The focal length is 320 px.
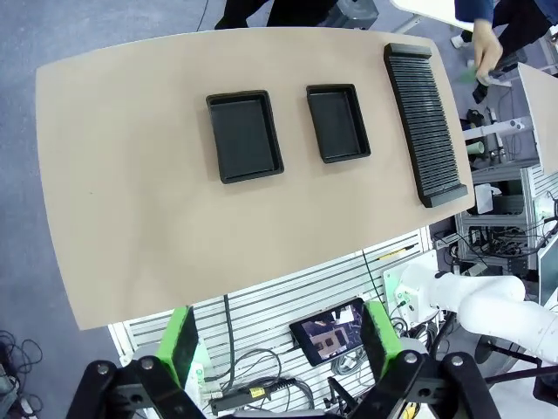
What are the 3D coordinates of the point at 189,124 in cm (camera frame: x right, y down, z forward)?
(-19.0, -18.8, 63.0)

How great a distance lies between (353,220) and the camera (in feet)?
2.51

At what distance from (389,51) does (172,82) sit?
59.4 cm

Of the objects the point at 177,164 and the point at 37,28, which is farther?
the point at 37,28

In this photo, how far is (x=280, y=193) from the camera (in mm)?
699

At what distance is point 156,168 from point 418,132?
69.2 centimetres

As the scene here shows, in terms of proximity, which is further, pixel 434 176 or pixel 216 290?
pixel 434 176

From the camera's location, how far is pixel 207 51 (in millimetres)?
639

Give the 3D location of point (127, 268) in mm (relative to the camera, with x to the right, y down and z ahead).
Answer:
(-311, 113, 588)

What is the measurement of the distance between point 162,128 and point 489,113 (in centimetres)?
279.1

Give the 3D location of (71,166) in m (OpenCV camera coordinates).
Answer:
(-0.428, -0.097, 0.545)

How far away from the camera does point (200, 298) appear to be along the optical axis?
0.64 meters

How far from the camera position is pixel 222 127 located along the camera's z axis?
2.141ft

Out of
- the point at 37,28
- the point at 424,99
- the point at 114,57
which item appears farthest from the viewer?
the point at 37,28

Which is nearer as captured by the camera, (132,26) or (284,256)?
(284,256)

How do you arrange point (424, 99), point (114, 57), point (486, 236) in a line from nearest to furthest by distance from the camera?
point (114, 57), point (424, 99), point (486, 236)

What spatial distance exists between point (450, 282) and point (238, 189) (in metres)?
0.65

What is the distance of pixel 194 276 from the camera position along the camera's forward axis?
636 mm

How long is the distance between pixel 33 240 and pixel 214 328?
1120mm

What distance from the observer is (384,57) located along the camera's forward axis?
0.80 meters

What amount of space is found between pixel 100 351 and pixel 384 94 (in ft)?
5.44

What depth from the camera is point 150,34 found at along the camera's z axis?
53.80 inches

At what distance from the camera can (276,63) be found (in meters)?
0.69
